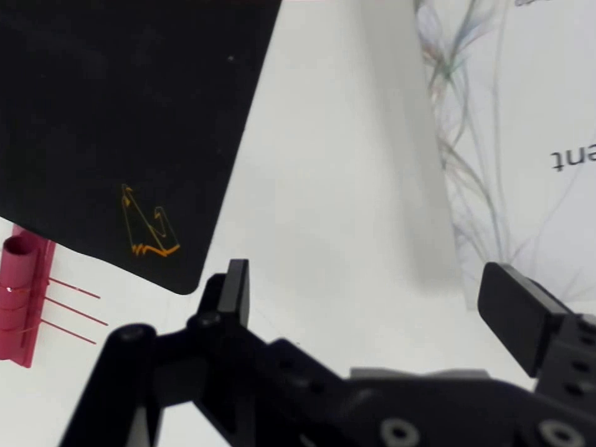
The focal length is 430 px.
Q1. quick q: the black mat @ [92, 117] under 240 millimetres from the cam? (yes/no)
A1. no

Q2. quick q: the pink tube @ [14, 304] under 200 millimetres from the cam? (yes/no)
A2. no

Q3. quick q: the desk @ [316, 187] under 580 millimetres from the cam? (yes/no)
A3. yes

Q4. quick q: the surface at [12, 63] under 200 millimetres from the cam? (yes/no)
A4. no

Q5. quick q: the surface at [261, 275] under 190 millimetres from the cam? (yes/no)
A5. no

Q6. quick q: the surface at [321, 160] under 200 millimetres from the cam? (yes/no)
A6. no

